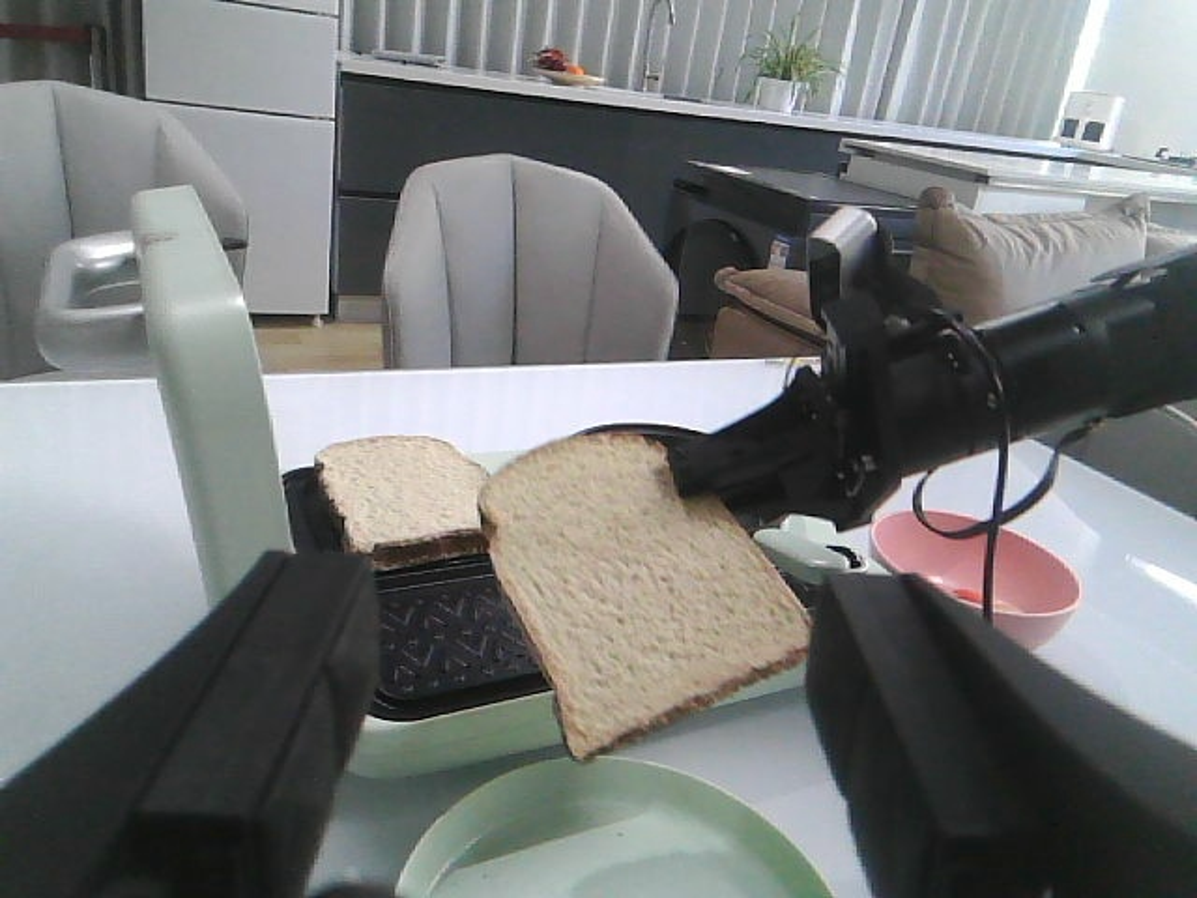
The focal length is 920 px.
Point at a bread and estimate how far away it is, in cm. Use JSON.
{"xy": [655, 608], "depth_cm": 34.1}
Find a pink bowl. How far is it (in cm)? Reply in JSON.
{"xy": [1037, 588], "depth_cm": 63.4}
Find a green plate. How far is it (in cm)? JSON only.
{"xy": [605, 827], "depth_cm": 42.8}
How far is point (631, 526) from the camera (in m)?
0.38
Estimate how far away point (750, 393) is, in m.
1.05
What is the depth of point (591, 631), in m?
0.33
